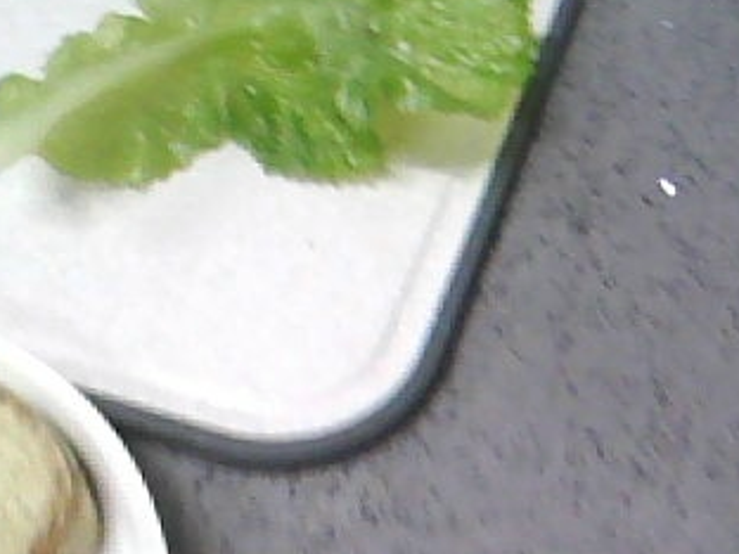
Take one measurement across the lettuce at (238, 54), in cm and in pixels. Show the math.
Real span ~ 13.9 cm
Edge pixels: (42, 68), (534, 35)
Span in the image = sqrt((534 - 42)**2 + (68 - 35)**2) = 493 px
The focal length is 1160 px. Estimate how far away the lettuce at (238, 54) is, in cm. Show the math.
Distance from the camera = focal length * real span / span in the image = 1160 * 13.9 / 493 = 32.7 cm
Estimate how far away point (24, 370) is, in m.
0.272
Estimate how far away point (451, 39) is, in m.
0.341
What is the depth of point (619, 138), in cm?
36.6
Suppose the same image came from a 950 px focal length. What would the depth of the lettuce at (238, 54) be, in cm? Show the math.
Distance from the camera = focal length * real span / span in the image = 950 * 13.9 / 493 = 26.8 cm
